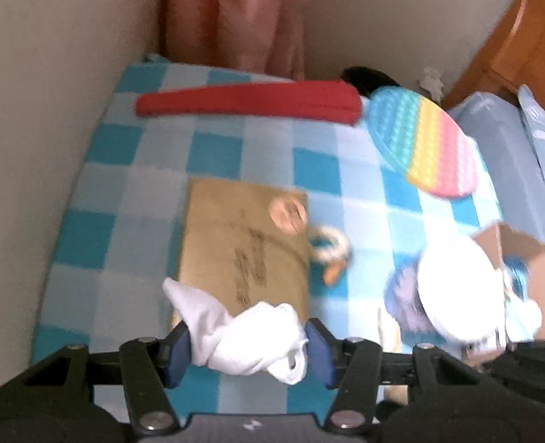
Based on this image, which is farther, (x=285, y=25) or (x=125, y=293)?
(x=285, y=25)

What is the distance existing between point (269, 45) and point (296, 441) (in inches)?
19.10

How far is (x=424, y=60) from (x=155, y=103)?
1043 mm

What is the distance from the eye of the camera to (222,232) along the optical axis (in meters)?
0.220

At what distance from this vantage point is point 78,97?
9.72 inches

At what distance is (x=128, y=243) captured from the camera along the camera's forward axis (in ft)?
0.855

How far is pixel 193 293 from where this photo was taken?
0.431ft

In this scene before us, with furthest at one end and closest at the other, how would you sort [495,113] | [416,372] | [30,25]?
[495,113] → [30,25] → [416,372]

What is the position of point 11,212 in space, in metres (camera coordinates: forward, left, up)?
(0.170, 0.178, 0.010)

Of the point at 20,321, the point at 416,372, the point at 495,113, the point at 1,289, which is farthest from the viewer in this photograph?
the point at 495,113

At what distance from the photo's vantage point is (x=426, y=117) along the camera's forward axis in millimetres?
431

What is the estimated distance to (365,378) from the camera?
7.1 centimetres

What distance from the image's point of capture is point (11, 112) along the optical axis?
150 millimetres

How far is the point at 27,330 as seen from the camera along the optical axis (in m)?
0.194

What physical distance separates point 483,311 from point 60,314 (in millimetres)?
358

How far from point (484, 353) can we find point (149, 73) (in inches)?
19.15

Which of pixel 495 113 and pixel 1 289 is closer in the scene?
pixel 1 289

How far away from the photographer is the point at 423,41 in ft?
2.983

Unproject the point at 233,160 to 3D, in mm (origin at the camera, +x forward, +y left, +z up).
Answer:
(325, 39, 62)

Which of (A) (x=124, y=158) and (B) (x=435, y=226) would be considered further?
(B) (x=435, y=226)

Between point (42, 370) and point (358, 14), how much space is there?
1115 millimetres

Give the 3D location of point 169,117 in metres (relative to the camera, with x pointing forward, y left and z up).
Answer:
(0.335, 0.112, 0.117)

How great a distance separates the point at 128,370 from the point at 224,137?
0.293 m
